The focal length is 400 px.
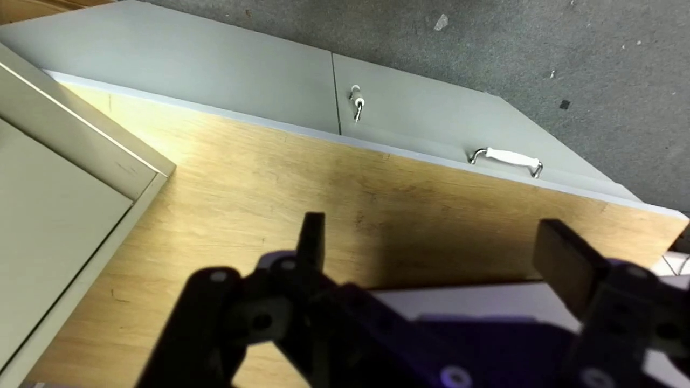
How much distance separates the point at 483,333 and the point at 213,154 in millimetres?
530

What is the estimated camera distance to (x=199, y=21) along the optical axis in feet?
3.370

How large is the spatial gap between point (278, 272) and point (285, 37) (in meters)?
1.291

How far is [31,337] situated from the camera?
29.3 cm

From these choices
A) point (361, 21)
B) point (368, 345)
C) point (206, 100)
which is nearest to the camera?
point (368, 345)

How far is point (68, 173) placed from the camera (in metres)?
0.420

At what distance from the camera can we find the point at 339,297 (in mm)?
95

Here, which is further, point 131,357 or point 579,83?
point 579,83

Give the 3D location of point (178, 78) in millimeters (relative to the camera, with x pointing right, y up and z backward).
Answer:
(-272, 189, -636)

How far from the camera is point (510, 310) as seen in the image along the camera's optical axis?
23.12 inches

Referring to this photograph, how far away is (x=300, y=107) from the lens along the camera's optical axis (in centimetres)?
69.4

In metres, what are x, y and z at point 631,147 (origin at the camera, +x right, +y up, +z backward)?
(1.111, 0.188, -1.548)

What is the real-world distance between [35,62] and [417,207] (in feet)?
1.876

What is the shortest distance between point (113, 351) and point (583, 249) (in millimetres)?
871

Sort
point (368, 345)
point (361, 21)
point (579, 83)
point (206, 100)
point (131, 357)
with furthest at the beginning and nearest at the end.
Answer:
point (579, 83), point (361, 21), point (131, 357), point (206, 100), point (368, 345)

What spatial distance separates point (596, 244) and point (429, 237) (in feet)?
0.969

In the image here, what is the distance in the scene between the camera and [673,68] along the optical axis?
139.9cm

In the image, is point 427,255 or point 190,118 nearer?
point 190,118

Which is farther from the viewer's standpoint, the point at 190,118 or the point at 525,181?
the point at 525,181

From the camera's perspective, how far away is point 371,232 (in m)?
0.647

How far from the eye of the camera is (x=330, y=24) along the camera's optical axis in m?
1.259

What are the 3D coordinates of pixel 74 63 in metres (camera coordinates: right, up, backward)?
(-0.390, 0.189, -0.567)

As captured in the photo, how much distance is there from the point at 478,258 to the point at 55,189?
606mm
